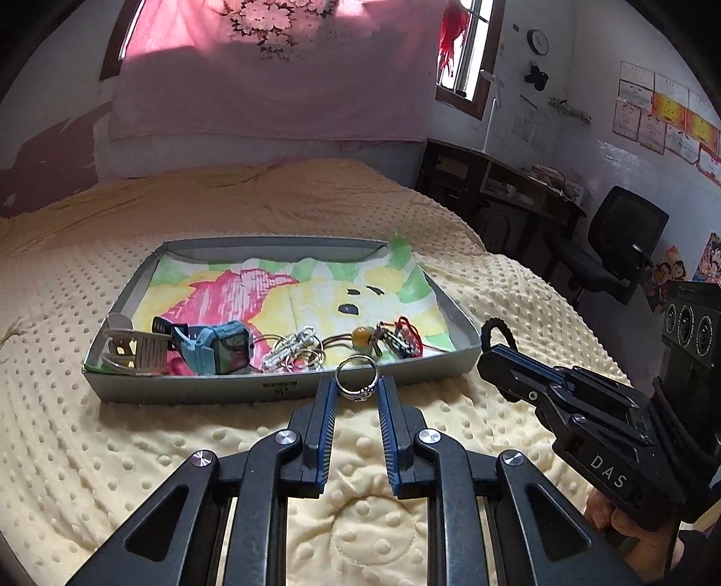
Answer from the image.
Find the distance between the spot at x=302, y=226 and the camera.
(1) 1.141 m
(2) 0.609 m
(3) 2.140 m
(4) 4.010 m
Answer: (2) 0.609 m
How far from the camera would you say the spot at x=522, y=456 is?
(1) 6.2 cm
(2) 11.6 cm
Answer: (1) 6.2 cm
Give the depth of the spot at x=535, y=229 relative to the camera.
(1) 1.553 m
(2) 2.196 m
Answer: (1) 1.553 m
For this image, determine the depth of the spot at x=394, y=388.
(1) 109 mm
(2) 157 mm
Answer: (1) 109 mm
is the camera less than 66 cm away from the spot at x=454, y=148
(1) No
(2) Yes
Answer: (1) No
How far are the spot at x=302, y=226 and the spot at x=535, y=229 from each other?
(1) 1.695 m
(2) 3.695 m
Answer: (1) 1.695 m
